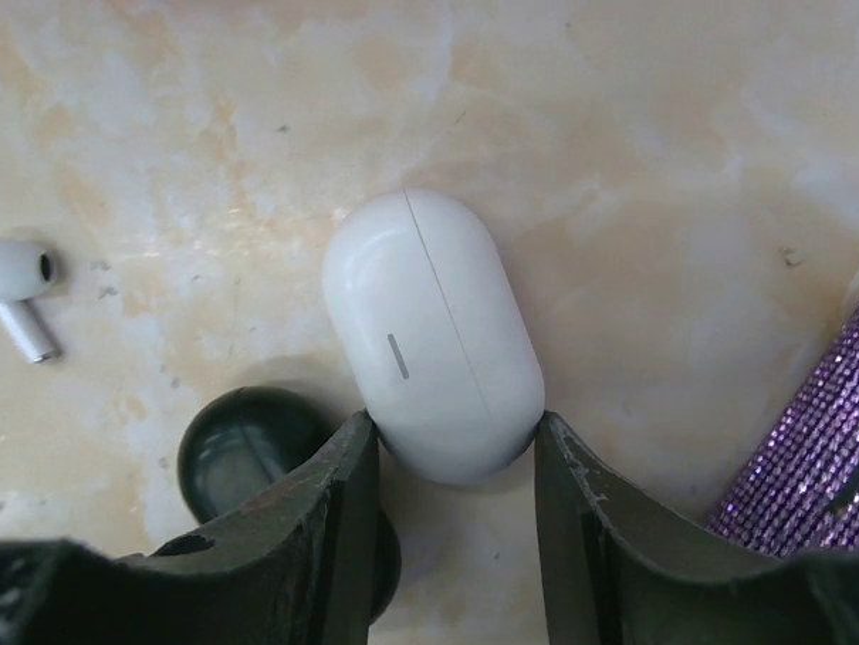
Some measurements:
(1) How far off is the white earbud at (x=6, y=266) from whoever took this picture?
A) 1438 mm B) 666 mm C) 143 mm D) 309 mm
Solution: C) 143 mm
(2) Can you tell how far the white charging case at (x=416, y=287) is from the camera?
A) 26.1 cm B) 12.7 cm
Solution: B) 12.7 cm
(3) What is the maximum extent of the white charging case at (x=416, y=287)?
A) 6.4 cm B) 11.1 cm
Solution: A) 6.4 cm
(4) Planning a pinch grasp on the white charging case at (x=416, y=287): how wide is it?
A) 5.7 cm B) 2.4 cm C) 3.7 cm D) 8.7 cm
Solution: C) 3.7 cm
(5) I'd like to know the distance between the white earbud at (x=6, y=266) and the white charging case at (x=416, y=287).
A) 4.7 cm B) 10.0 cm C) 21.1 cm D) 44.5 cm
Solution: B) 10.0 cm
